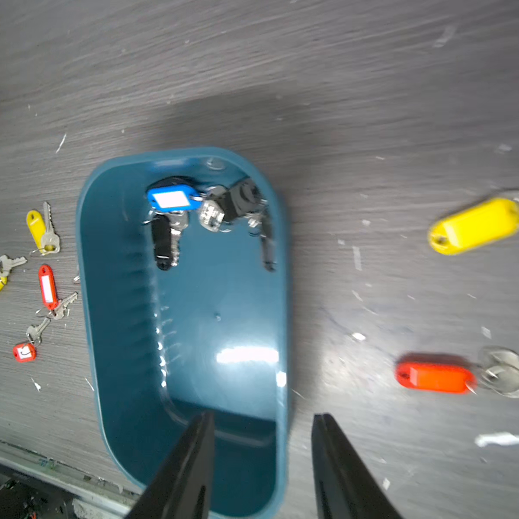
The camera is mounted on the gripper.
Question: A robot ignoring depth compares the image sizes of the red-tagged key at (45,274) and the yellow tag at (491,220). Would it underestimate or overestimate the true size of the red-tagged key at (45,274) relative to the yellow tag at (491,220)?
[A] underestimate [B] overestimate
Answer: [A]

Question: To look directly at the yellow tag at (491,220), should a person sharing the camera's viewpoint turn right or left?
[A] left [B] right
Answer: [B]

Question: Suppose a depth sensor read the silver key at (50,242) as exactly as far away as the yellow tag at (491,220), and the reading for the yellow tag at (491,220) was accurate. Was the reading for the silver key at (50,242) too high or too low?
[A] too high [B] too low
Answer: [B]

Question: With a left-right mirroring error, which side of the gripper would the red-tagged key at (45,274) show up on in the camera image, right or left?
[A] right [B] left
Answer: [A]

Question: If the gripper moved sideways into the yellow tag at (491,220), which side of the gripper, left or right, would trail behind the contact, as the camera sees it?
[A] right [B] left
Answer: [B]

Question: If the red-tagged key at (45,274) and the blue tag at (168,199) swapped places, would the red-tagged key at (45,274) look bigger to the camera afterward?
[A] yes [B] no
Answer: [A]

